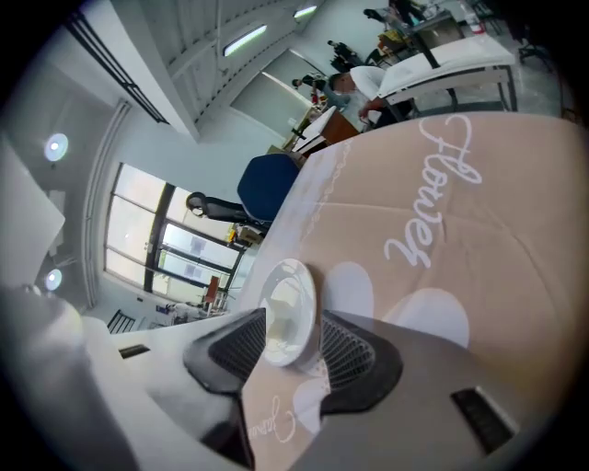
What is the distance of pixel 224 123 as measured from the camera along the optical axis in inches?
101.45

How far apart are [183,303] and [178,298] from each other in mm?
242

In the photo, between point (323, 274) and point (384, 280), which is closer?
point (384, 280)

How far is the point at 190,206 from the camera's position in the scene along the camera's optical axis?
925mm

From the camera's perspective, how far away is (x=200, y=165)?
267.7cm

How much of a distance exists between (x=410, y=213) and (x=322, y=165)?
8.40 inches

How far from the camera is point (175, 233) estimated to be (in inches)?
121.04

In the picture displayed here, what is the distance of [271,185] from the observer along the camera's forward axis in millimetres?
843

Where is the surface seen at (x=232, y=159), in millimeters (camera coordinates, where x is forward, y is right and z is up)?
(2923, -1501, 1968)

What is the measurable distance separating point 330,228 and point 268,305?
0.165 metres

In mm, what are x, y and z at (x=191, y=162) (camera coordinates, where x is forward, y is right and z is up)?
(2581, -2412, 1851)

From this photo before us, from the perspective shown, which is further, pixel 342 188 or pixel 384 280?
pixel 342 188

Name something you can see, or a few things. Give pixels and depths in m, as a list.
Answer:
- plate [286,313]: 0.183 m

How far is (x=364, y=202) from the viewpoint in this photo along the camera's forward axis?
14.4cm

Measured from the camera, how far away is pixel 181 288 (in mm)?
3415

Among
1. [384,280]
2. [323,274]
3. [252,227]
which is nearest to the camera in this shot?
[384,280]

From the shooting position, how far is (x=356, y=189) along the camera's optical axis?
161 mm

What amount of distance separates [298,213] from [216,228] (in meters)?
3.894
